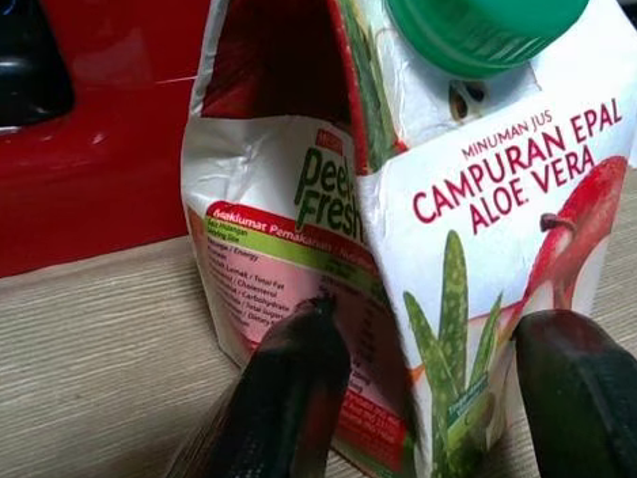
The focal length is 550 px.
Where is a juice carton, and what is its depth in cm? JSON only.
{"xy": [408, 234], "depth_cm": 8.5}
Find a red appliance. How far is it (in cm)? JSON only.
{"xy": [71, 126], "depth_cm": 16.2}
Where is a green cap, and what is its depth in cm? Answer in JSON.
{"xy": [485, 4], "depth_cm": 7.2}
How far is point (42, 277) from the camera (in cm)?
16.7
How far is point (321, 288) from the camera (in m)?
0.108
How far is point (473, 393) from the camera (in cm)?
10.0
